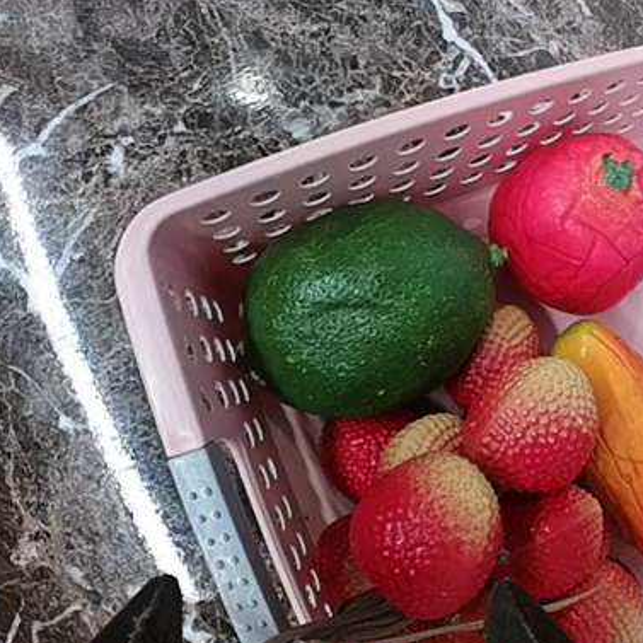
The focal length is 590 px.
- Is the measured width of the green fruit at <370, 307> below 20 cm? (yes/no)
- Yes
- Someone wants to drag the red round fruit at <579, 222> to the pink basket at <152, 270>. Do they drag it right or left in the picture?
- Left
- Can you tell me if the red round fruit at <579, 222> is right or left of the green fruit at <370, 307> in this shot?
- Right
